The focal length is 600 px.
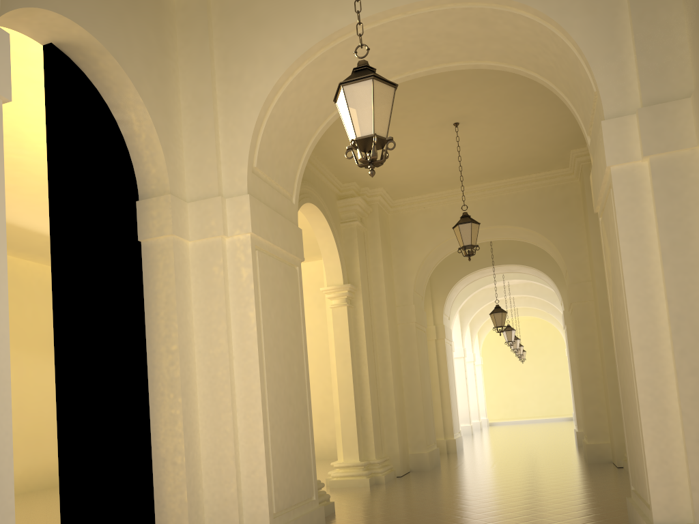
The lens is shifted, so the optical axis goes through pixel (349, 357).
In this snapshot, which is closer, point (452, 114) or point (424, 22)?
point (424, 22)

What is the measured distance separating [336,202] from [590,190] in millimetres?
5352

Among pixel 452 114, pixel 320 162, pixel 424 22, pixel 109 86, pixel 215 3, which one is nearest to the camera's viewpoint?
pixel 109 86

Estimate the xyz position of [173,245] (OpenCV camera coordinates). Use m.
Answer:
(-1.85, -1.17, 6.29)

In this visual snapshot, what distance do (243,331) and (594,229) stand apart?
8958 millimetres

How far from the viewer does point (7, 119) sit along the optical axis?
31.7 ft

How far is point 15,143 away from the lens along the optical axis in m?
10.5

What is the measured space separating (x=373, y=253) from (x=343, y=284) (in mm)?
1552

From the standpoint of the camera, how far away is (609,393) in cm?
1214

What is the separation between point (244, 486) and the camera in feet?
20.7

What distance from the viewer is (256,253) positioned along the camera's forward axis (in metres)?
6.58

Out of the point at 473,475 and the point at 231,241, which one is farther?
the point at 473,475

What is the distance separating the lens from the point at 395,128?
1084 cm

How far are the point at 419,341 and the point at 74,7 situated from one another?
35.4 ft

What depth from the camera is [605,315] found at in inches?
482

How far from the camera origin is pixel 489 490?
1038 cm

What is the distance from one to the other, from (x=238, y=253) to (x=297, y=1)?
110 inches

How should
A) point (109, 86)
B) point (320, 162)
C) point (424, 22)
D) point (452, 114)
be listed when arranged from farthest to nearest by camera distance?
1. point (320, 162)
2. point (452, 114)
3. point (424, 22)
4. point (109, 86)

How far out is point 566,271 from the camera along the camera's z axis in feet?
45.5

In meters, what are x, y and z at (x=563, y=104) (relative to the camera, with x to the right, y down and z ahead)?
(3.74, -4.42, 10.45)

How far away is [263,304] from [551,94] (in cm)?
678

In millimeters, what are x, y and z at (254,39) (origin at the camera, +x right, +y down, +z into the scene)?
(-1039, -3498, 6571)

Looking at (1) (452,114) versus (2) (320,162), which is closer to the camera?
(1) (452,114)
